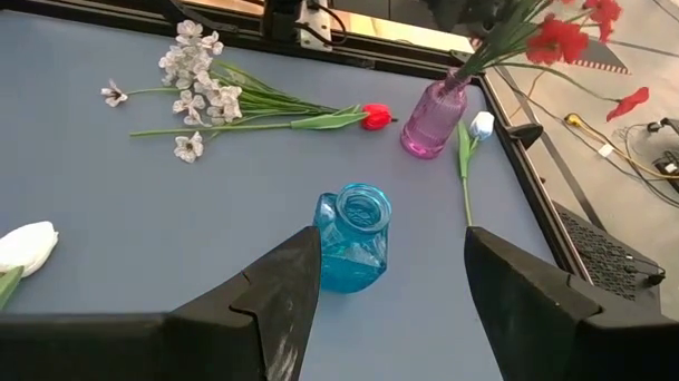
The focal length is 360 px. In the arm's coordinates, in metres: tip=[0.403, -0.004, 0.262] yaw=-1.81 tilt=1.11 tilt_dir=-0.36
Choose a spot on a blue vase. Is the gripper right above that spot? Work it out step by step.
Blue vase: pixel (355, 233)
Going straight down, the gripper lands: below the image
Error right in the image ~ 0.020 m
Error up in the image ~ 0.102 m
Image right, in the arm's axes = (cos(yaw), sin(yaw)) = (cos(-1.81), sin(-1.81)) = (-0.237, -0.972)
Image up, in the arm's axes = (-sin(yaw), cos(yaw)) = (0.972, -0.237)
Move = error right * image right + error up * image up = 0.020 * (-0.237, -0.972) + 0.102 * (0.972, -0.237) = (0.094, -0.044) m
Target = tip + move = (0.403, -0.004) + (0.094, -0.044) = (0.497, -0.048) m
Length of the move = sqrt(0.094**2 + (-0.044)**2) = 0.104 m
Lined up (within 0.02 m)? 0.104 >= 0.02, so no
